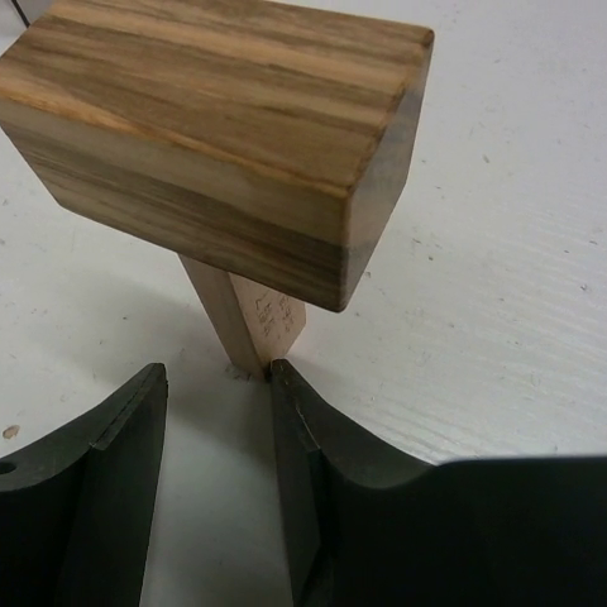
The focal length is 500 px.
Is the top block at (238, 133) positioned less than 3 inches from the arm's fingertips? No
